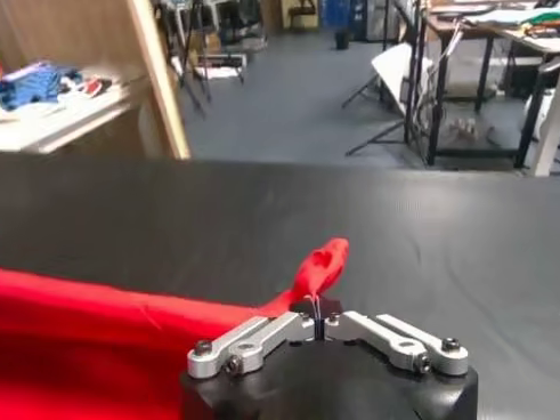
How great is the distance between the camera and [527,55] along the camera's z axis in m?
3.137

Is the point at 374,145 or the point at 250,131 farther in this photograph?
the point at 250,131

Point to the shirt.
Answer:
[55,341]

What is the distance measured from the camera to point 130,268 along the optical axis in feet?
1.327

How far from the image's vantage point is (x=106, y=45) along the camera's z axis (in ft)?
4.655

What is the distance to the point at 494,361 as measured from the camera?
0.894 feet

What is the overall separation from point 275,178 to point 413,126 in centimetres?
190.6

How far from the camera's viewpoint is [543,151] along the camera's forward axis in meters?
1.390

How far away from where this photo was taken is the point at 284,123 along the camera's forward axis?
311.7cm

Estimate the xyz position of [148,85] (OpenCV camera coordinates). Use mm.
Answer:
(-410, -391, 1199)

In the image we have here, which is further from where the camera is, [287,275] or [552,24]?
[552,24]

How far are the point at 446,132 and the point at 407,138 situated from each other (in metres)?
0.514

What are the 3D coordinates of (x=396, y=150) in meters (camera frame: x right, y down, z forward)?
(0.775, -0.398, 2.471)

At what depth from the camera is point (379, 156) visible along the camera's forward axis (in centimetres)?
239.9

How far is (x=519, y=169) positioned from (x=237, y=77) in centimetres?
338.2

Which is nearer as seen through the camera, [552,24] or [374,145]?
[552,24]

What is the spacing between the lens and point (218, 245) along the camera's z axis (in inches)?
16.64

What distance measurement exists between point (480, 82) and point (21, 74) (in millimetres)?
3042
